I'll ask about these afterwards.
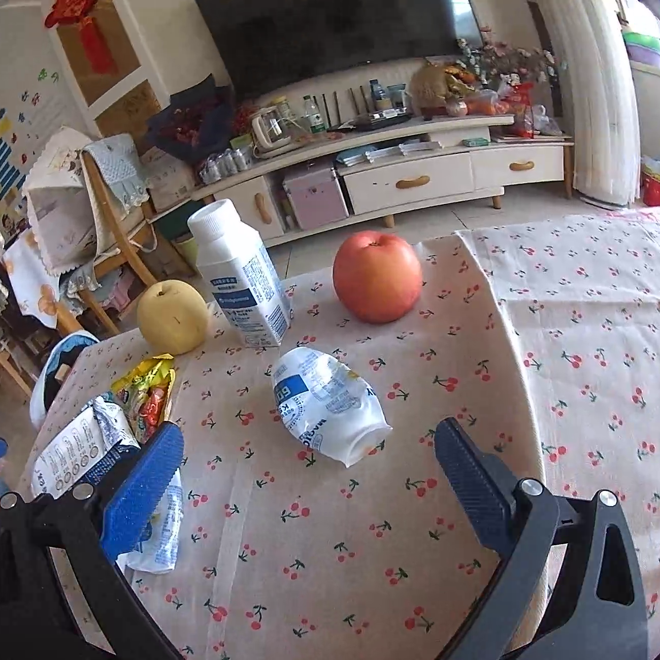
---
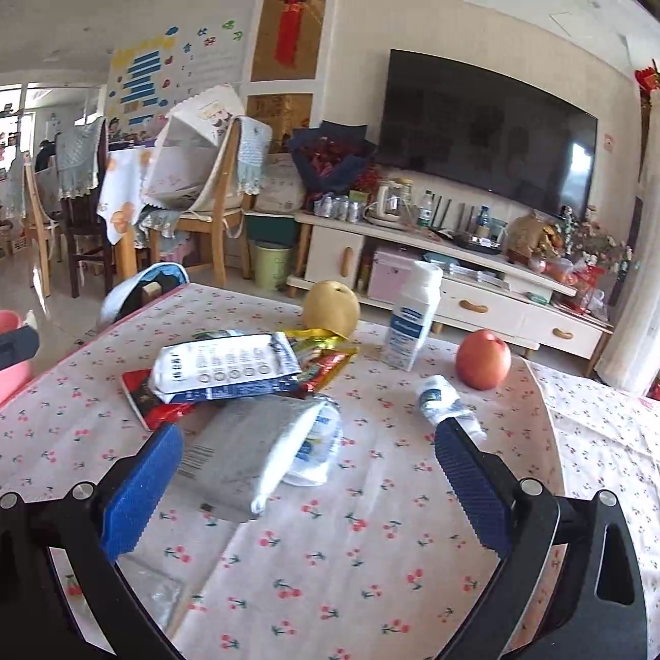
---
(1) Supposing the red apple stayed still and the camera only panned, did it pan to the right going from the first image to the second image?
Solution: no
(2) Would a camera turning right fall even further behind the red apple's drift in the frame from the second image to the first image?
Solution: yes
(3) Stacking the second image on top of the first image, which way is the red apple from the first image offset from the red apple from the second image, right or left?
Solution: left
